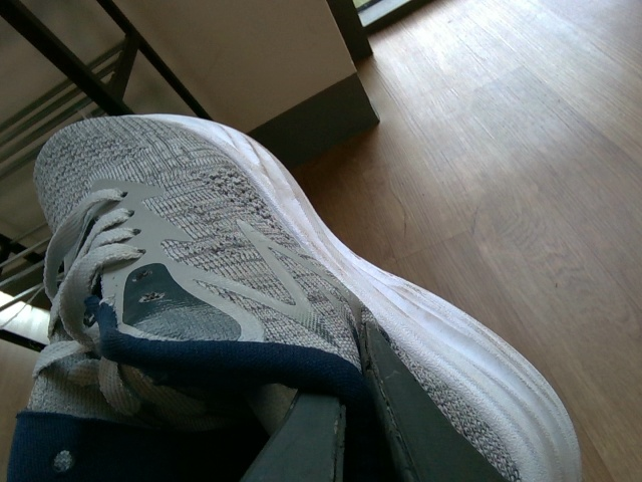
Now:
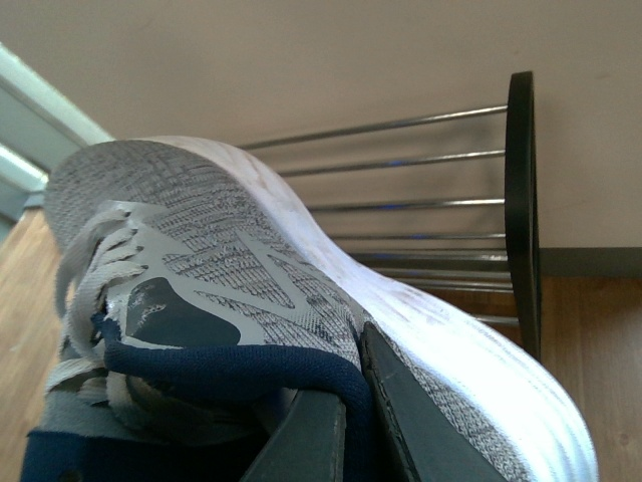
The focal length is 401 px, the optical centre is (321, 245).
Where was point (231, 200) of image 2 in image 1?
moved
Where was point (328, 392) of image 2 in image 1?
on the gripper
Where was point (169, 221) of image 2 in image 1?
moved
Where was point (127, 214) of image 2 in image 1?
moved
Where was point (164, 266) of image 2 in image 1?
moved
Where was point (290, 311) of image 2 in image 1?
moved
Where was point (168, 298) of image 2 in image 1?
on the gripper
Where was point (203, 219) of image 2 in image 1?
moved
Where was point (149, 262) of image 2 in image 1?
moved
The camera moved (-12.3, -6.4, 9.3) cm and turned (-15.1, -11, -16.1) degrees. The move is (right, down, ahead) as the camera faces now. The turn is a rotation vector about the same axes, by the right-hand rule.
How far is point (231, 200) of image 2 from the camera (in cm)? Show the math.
Same point in image 1: it moved, so can't triangulate
Depth by eye ≈ 14.8 cm
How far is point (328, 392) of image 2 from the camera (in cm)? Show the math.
Same point in image 1: it moves with the camera, so can't triangulate
Depth by eye ≈ 7.1 cm
